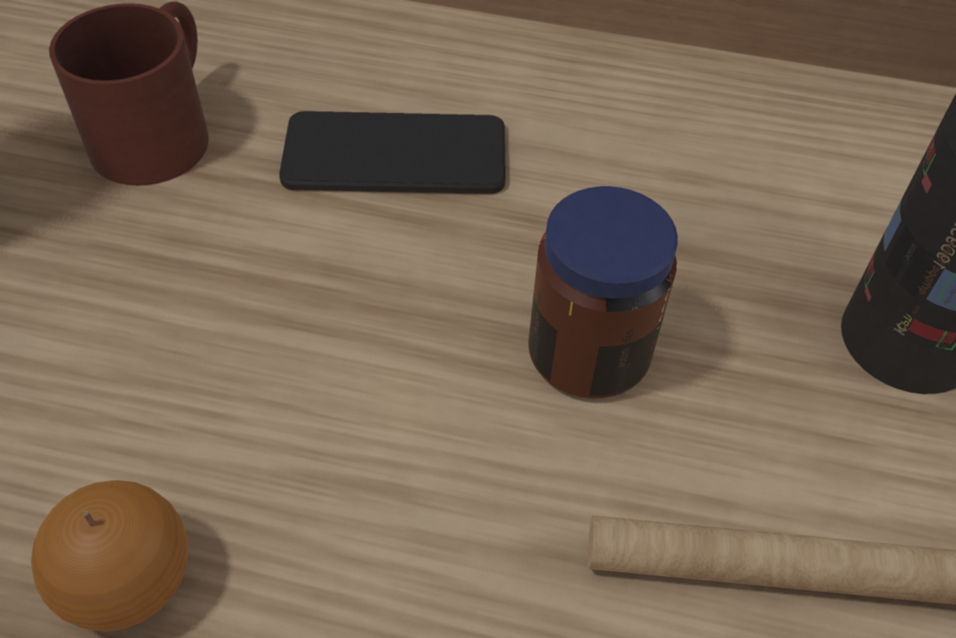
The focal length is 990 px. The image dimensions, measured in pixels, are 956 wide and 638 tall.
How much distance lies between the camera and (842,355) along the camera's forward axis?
1.839 ft

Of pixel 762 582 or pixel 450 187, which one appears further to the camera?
pixel 450 187

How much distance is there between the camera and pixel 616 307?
472 millimetres

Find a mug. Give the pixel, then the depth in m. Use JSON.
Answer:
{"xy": [142, 108], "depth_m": 0.585}

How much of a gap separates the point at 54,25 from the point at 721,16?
1.325m

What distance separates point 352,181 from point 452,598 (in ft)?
0.907

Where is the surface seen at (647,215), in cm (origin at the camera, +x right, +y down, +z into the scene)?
(8.3, -5.1, 48.4)

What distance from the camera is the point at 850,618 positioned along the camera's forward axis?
18.38 inches

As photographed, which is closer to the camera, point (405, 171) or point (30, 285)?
point (30, 285)

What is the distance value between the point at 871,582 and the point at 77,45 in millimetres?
539

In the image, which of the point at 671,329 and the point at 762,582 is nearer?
the point at 762,582

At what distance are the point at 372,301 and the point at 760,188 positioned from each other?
26.3cm

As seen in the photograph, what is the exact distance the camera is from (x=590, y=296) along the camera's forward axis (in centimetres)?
47.3

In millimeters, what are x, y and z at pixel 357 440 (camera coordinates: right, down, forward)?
(-63, 64, 519)

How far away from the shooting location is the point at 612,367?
0.510 meters

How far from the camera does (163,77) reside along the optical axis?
0.580 metres

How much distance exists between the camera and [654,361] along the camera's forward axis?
55.5 centimetres

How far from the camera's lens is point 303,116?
66.1 centimetres
